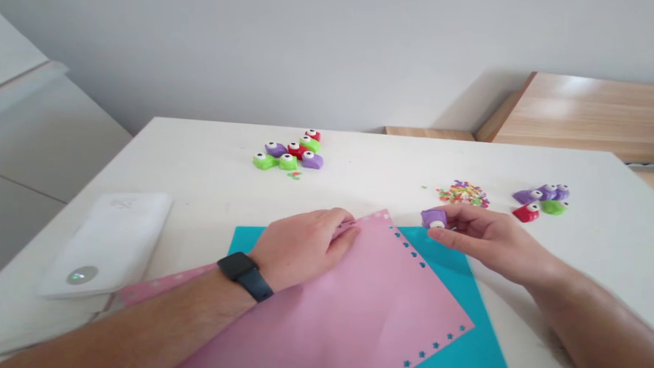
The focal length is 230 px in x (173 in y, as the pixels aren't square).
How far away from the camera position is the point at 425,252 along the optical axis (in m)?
0.268

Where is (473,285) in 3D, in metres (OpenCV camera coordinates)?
(0.179, 0.165, 0.239)

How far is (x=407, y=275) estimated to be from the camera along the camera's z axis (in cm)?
24.7

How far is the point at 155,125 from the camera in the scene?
463mm

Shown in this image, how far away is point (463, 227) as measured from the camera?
10.21 inches

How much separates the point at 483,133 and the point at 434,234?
91.6 centimetres

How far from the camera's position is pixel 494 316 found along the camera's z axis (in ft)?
0.697

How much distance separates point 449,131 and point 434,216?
90.0 centimetres

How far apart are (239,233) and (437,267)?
0.844ft

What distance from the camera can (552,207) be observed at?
31.2cm

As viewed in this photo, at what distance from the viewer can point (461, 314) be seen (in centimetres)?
21.4

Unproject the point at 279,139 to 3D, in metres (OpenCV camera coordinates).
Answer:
(-0.080, -0.103, 0.442)

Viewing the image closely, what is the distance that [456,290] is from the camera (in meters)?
0.235

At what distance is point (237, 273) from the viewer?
20.8 cm

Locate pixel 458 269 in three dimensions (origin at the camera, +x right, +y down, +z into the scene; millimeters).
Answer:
(165, 143, 252)

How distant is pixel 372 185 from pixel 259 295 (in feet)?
0.809

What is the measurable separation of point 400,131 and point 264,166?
0.748 metres

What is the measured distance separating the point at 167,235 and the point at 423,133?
942mm
